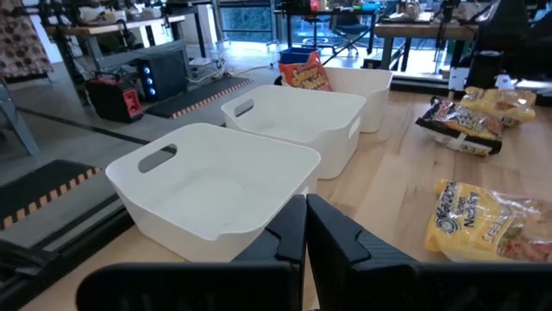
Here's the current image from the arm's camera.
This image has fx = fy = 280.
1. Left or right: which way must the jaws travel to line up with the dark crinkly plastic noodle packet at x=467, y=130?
right
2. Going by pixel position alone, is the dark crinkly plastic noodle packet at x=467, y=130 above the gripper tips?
yes
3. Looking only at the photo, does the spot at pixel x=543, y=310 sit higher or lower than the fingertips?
lower
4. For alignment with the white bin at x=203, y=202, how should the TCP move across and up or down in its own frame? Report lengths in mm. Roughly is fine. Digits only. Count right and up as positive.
(-104, -115)
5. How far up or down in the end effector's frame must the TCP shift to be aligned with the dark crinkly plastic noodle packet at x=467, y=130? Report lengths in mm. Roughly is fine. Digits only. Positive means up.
-48
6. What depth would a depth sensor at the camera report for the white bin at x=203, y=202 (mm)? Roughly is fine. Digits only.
348
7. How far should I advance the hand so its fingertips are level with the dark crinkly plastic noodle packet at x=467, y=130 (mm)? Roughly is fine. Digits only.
318
